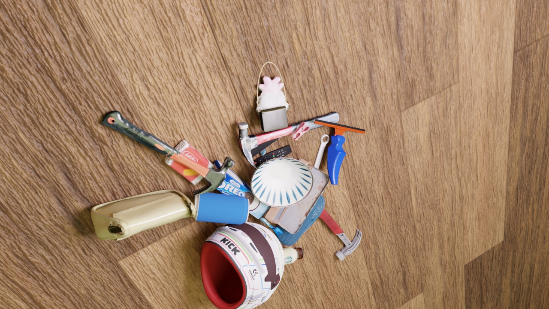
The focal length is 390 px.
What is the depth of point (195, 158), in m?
1.045
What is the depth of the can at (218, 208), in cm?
108.1
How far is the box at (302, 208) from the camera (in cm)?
120.5
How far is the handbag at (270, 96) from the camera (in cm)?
104.2
